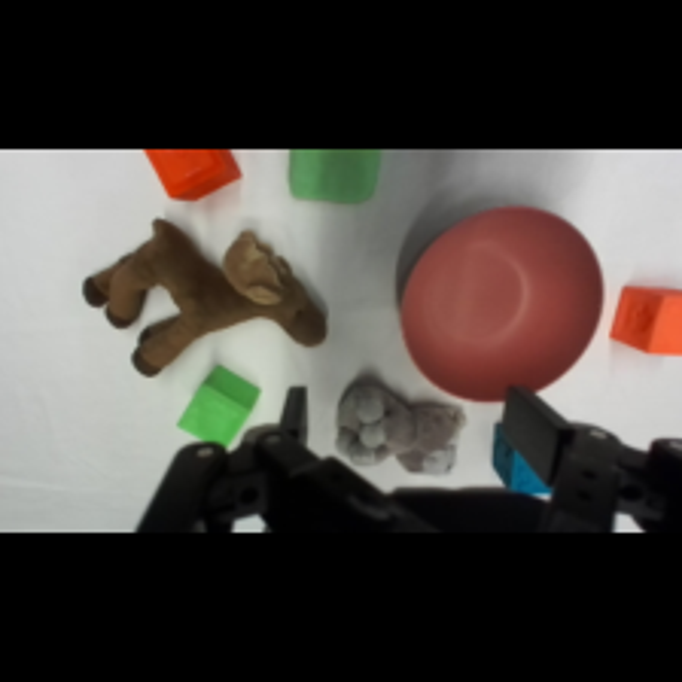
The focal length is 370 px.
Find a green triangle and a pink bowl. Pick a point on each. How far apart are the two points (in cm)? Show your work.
Green triangle: at (336, 175), depth ≈ 32.0 cm
Pink bowl: at (503, 302), depth ≈ 38.0 cm
Gap across the image ≈ 20.1 cm
Depth gap = 38.0 − 32.0 = 6.0 cm
Straight-line distance = √(gap across the image² + depth gap²) = √(20.1² + 6.0²) = 21.0 cm
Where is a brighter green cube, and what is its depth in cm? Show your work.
Pixel: (217, 403)
Edge pixels: (195, 392), (241, 422)
Size in pixels = √((241 − 195)² + (422 − 392)²) = 55 px
True size ≈ 5.5 cm
Distance from the camera = focal length × true size / size in pixels = 370 × 5.5 / 55 = 37.0 cm
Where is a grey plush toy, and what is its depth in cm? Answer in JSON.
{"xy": [397, 424], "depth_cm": 37.6}
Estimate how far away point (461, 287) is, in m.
0.375
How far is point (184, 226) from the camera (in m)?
0.365
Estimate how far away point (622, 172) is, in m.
0.347
